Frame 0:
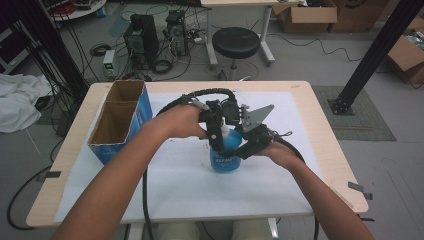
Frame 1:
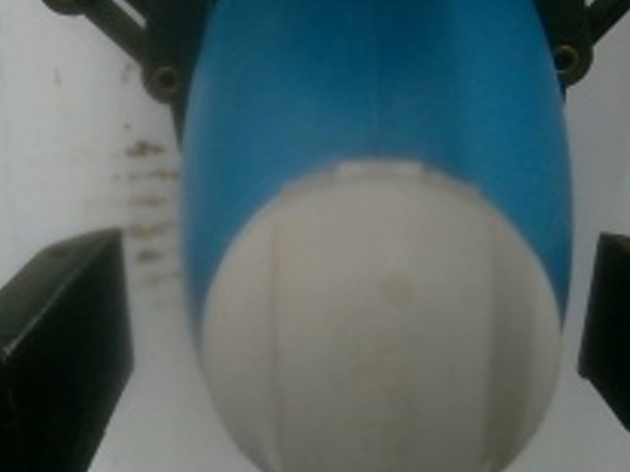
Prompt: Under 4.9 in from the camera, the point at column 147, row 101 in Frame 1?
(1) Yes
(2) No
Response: (2)

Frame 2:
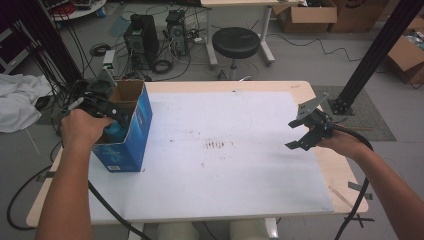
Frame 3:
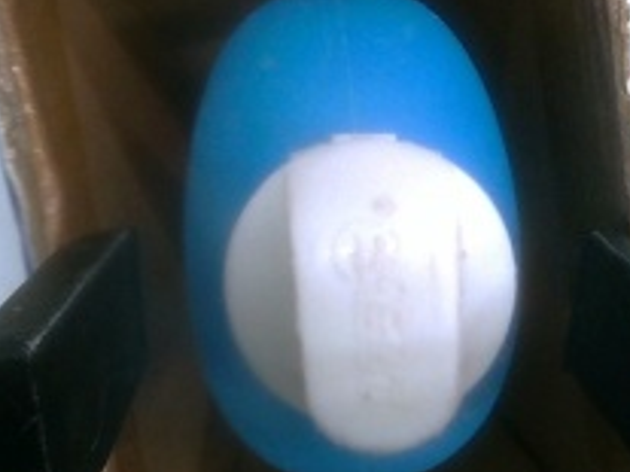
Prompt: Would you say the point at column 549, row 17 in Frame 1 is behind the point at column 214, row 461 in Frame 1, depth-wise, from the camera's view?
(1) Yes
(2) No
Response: (2)

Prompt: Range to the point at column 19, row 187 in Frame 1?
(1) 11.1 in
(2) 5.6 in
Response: (1)

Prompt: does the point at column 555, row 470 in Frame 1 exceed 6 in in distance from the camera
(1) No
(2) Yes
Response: (2)

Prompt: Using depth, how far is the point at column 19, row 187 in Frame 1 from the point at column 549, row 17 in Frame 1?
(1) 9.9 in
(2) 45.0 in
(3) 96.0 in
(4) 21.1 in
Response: (1)

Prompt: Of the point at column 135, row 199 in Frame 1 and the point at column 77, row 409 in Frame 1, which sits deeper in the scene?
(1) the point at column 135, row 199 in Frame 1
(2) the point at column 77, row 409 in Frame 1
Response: (1)

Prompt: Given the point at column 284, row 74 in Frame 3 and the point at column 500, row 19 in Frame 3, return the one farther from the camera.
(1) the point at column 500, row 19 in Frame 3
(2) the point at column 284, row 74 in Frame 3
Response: (1)

